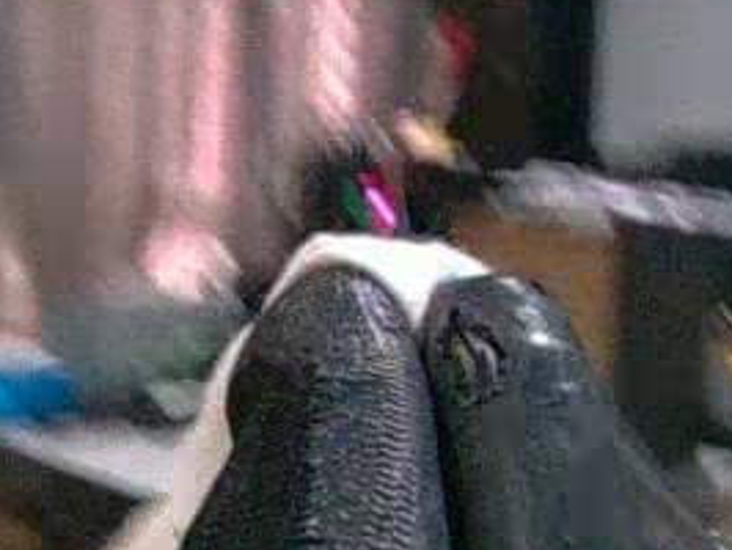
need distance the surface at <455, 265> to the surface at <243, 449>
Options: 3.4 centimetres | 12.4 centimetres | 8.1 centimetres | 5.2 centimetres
3.4 centimetres
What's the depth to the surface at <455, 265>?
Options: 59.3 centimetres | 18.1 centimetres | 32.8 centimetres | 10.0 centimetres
10.0 centimetres
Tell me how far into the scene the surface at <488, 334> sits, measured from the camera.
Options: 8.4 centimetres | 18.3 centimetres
8.4 centimetres
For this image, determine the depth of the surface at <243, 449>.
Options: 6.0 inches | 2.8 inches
2.8 inches
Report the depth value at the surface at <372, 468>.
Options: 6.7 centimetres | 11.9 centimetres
6.7 centimetres
